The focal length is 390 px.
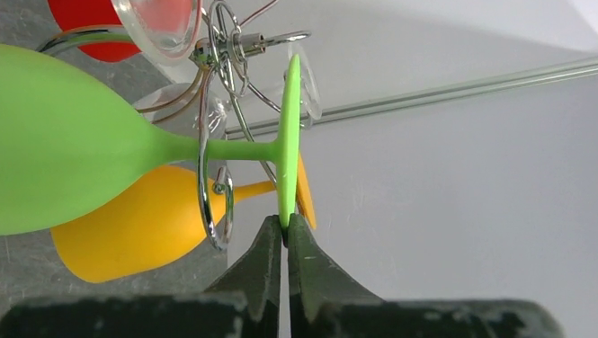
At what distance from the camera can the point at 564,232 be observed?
771 millimetres

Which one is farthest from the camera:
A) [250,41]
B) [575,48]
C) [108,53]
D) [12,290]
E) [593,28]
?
[575,48]

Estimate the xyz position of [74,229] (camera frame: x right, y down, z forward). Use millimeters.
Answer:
(-147, 40, 250)

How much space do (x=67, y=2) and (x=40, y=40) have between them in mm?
241

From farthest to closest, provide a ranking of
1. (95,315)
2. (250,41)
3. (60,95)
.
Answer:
(250,41)
(60,95)
(95,315)

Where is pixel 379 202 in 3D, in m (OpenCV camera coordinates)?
(0.184, 0.078, 0.895)

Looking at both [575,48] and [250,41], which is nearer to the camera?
[250,41]

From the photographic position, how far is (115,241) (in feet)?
0.818

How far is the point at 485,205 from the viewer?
0.829 m

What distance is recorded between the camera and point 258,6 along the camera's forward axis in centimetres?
65.8

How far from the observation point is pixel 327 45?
0.761 metres

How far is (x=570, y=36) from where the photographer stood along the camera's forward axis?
30.73 inches

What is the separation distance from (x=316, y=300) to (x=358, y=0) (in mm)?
671

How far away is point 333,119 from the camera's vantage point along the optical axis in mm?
988

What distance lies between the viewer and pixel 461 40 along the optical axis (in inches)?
30.30

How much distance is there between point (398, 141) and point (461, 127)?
144mm

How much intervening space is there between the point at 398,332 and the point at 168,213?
245 mm

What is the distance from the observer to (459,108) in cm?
91.7

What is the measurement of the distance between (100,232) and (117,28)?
0.128m

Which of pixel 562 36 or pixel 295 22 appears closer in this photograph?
pixel 295 22

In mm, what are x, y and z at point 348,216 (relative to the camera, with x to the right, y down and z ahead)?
(115, 110, 904)

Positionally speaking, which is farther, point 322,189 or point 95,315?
point 322,189

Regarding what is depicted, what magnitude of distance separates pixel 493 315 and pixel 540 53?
3.188 ft
